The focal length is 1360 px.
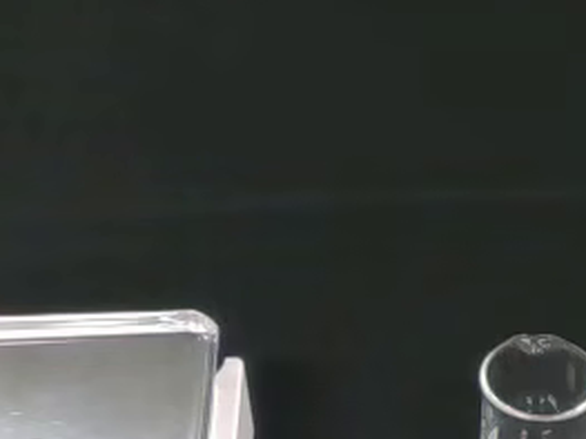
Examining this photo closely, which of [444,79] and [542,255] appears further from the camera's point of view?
[444,79]

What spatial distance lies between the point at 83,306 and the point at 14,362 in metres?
0.134

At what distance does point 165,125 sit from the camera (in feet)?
2.908

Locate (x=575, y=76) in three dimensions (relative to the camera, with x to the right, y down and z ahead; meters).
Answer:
(0.191, -0.097, 0.909)

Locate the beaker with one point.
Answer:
[540, 431]

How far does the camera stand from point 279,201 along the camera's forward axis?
2.684ft

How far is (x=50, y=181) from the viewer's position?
2.774 feet

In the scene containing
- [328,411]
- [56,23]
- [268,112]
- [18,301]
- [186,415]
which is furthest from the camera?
[56,23]

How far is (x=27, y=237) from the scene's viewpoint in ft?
2.638

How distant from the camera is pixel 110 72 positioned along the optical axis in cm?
93.9

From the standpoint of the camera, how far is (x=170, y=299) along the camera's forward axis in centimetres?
75.3

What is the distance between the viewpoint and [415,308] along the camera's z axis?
735 mm

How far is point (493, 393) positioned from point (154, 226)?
274 millimetres

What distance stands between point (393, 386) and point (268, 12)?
15.28 inches

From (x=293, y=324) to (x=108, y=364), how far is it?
0.142m

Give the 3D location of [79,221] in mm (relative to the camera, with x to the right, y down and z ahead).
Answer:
(-124, 2, 813)

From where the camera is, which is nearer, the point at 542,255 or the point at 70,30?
the point at 542,255

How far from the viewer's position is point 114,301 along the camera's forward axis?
0.754 metres
